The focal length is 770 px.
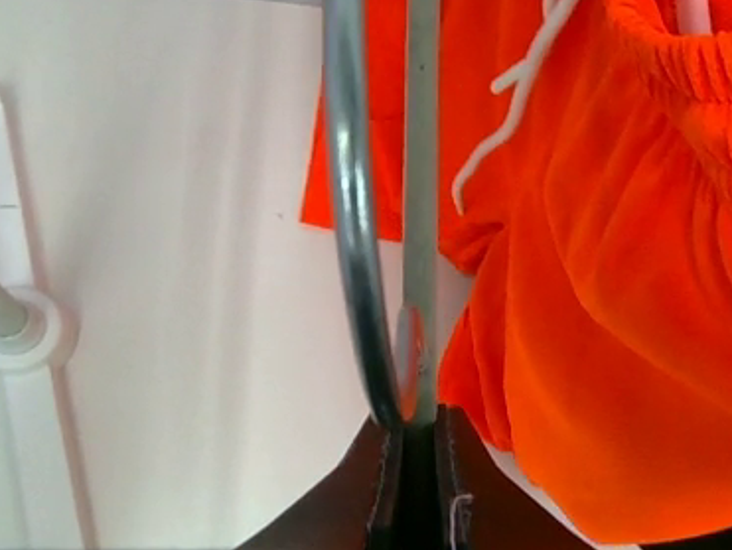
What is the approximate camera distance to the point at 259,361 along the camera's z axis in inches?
21.12

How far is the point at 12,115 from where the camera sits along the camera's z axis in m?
0.59

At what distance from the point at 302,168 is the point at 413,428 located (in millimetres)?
478

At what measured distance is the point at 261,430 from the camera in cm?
52.1

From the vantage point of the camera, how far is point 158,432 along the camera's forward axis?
20.33 inches

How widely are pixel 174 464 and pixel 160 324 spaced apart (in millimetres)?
97

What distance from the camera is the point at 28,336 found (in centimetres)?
49.8

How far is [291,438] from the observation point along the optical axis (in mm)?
520

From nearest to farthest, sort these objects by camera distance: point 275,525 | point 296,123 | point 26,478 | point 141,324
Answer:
point 275,525 → point 26,478 → point 141,324 → point 296,123

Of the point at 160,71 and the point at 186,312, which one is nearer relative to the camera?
the point at 186,312

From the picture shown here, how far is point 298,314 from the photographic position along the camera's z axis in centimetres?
55.0

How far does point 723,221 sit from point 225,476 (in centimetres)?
38.9

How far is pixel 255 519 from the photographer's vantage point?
50.1 cm

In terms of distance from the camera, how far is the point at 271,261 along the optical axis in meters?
0.56

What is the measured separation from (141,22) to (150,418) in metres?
0.31

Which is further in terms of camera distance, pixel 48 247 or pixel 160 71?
pixel 160 71

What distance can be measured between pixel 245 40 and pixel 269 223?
15.7cm

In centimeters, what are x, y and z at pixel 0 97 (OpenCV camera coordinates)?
(-26.5, -12.8, 59.2)

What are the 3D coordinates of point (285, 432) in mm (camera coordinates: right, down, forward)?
(-54, 107, 521)

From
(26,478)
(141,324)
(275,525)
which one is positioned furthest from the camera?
(141,324)

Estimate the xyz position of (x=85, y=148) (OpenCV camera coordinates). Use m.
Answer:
(-0.202, -0.091, 0.583)

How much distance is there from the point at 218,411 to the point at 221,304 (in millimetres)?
75

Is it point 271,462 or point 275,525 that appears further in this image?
point 271,462
